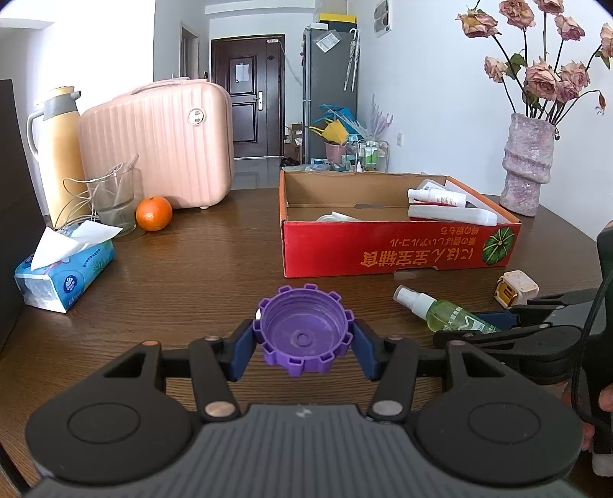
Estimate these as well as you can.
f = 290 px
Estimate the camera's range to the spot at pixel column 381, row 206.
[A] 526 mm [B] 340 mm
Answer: A
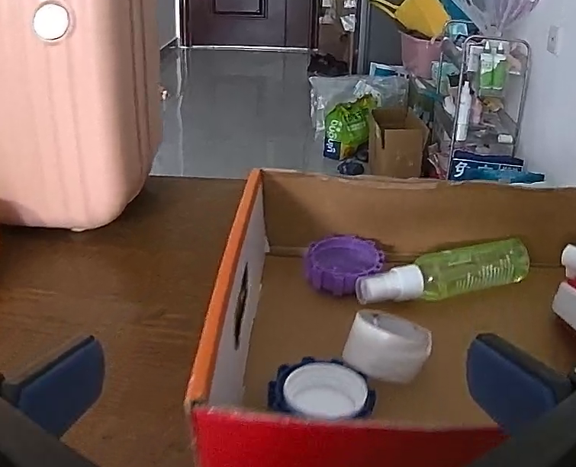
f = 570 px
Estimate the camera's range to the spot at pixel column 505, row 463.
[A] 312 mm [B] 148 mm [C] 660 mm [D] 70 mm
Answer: D
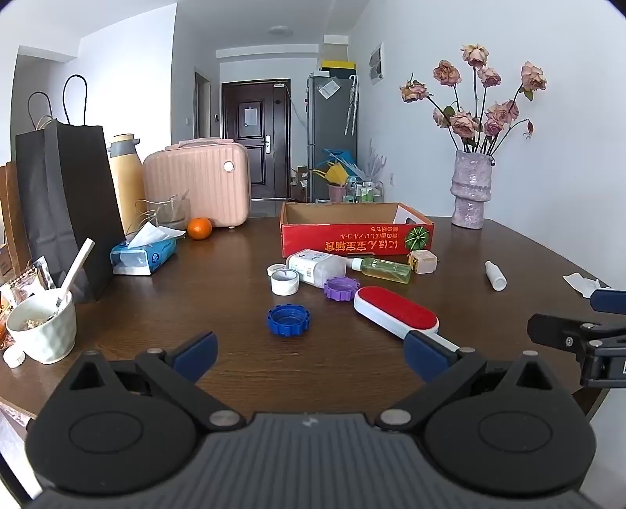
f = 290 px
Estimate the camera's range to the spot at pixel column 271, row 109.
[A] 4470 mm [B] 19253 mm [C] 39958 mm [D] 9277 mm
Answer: A
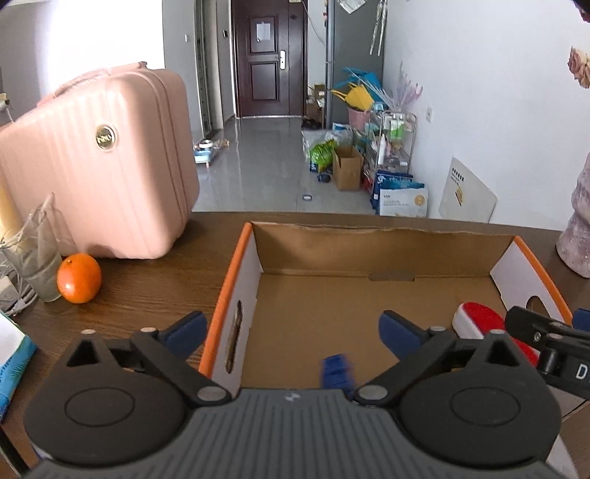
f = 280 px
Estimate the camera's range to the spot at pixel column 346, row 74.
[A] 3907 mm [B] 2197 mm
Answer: B
